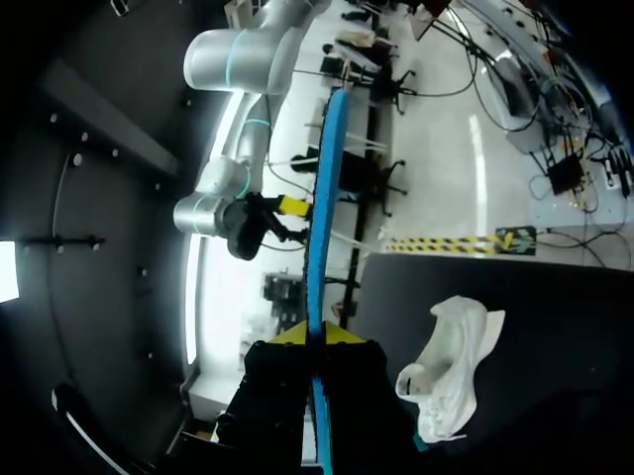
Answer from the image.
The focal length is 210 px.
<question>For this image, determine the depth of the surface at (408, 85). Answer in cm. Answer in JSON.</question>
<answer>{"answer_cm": 199}</answer>
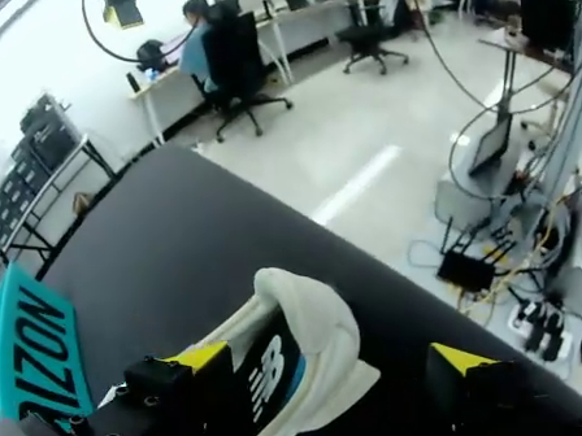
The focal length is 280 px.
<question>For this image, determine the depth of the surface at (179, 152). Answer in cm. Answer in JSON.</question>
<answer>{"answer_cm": 57}</answer>
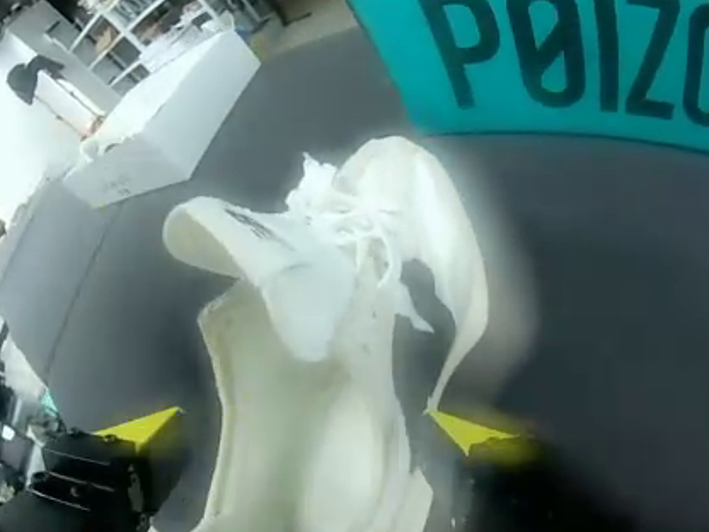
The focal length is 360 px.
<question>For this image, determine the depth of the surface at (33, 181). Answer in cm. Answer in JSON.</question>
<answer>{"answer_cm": 291}</answer>
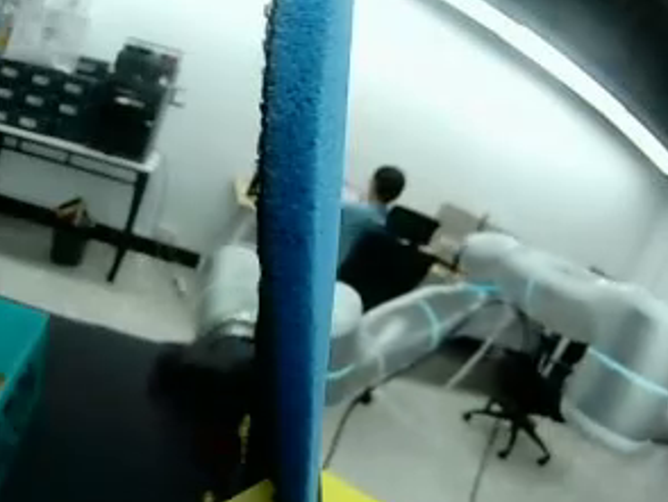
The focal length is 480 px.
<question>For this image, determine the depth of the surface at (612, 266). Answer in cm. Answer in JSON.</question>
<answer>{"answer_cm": 423}</answer>
